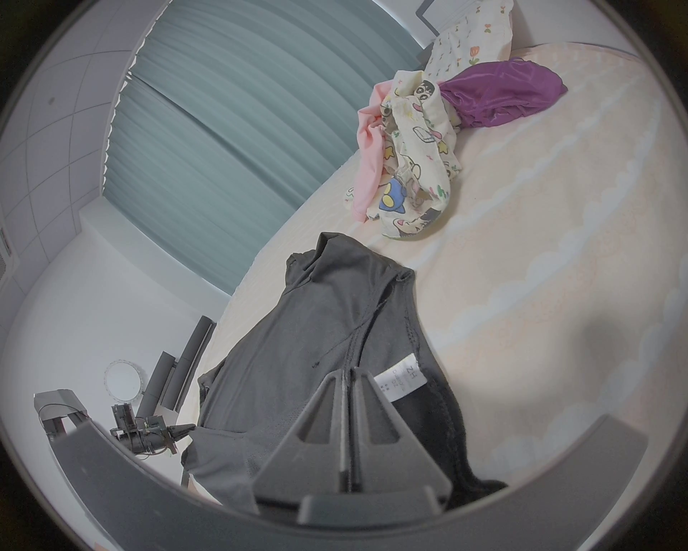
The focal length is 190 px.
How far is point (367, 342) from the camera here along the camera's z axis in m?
0.149

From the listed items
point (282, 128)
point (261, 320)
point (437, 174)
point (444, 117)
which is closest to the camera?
point (437, 174)

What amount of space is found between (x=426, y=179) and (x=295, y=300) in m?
0.246

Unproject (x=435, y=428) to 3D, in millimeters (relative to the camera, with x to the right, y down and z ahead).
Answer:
(51, 85, 78)

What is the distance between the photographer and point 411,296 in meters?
0.139

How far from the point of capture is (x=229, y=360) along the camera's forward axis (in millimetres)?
390

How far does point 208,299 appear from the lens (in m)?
2.135

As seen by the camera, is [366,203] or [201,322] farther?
[201,322]

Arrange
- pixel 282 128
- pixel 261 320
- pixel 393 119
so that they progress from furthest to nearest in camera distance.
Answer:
pixel 282 128 → pixel 261 320 → pixel 393 119

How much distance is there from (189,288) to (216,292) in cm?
38.2

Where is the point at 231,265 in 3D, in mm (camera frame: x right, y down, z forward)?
(-1394, -120, 2089)

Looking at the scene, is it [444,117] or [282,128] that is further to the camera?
[282,128]

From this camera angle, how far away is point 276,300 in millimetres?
392

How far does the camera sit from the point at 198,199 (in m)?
1.497

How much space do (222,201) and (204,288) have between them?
1.287 meters

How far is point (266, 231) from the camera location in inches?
69.96

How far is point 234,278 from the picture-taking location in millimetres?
2232

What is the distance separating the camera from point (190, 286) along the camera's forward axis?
200.7 centimetres

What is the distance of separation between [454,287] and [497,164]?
152 mm

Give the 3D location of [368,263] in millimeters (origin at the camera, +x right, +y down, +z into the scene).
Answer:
(23, -11, 176)

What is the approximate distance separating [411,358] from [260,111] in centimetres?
176.3

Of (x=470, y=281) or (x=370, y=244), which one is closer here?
(x=470, y=281)

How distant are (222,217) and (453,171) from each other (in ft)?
6.847
